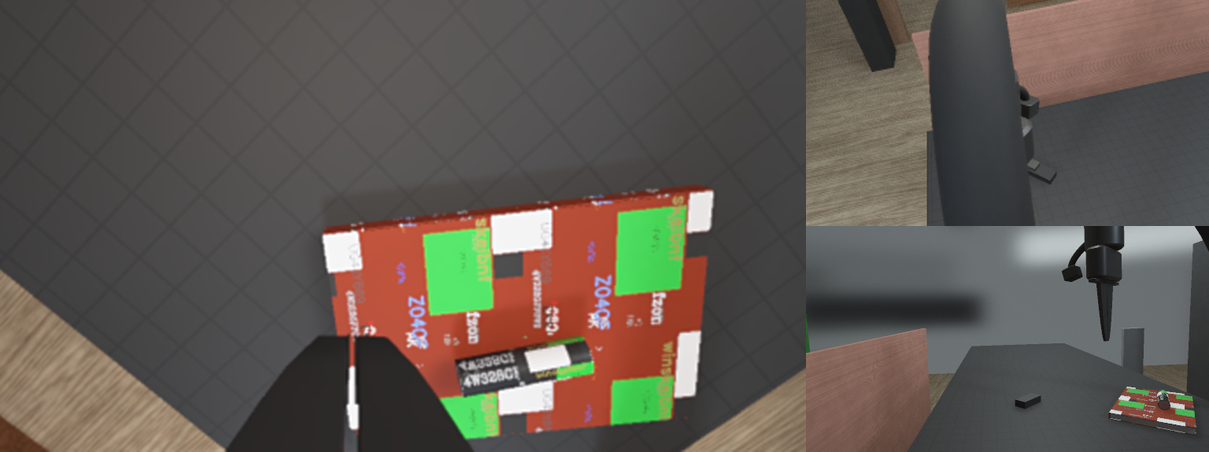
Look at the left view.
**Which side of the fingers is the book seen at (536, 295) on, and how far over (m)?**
Right by 0.10 m

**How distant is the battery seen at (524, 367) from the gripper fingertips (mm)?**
About 169 mm

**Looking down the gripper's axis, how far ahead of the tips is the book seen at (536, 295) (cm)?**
About 14 cm

